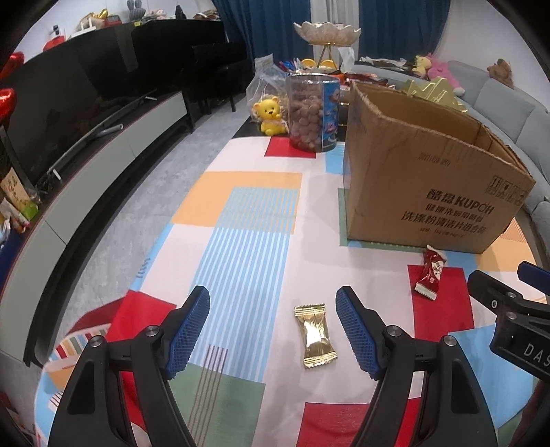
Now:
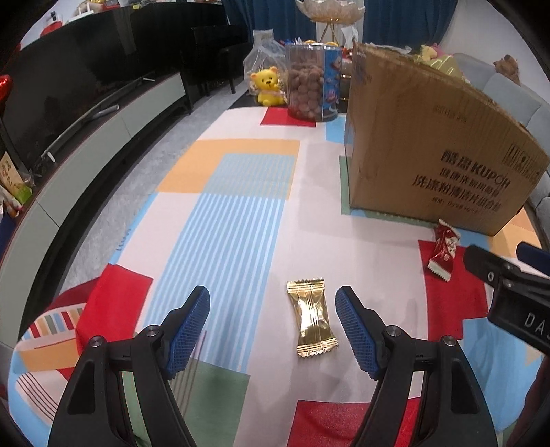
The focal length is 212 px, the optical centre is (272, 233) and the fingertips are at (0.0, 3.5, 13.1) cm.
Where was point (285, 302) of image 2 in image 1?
[293, 324]
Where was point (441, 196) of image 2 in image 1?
[428, 226]
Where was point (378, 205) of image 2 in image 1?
[372, 236]
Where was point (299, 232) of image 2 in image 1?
[303, 263]
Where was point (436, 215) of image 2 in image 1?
[424, 242]
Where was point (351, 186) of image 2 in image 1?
[348, 219]
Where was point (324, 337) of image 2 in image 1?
[326, 351]
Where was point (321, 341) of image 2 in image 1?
[323, 354]
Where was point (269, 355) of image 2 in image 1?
[281, 366]
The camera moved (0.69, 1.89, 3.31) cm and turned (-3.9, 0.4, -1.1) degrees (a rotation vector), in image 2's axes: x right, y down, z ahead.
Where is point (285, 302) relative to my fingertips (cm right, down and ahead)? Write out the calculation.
Match in image 1: (293, 324)
Lens distortion: small
Without the rotation = (293, 324) rotated by (3.9, -0.4, 1.1) degrees = (289, 308)
Shift in y = 308 - 302 = 6 px, too small to triangulate
Depth by eye ~ 16.2 cm
Right of the camera ~ 1.0 cm
Down from the camera ~ 5.5 cm
From the fingertips = (right, down, depth) - fingertips = (1.0, 5.5, 16.2) - (0.0, 3.5, 13.1) = (1.0, 2.0, 3.1) cm
Is that point where the fingertips would close? no
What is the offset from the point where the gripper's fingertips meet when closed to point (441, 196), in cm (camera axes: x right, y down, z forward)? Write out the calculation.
Match in image 1: (428, 226)
Lens distortion: too large to triangulate
Depth by eye ~ 15.9 cm
Right of the camera ~ 16.9 cm
Down from the camera ~ -3.8 cm
From the fingertips = (right, down, depth) - fingertips = (16.9, -3.8, 15.9) - (0.0, 3.5, 13.1) = (16.9, -7.3, 2.8) cm
Is that point where the fingertips would close? no
